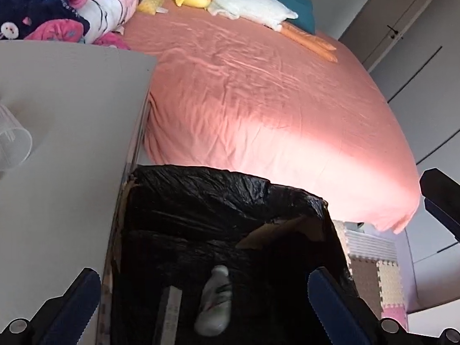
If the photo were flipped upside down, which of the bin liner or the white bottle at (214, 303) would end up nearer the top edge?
the white bottle

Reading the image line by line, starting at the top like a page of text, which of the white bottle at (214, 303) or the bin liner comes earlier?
the bin liner

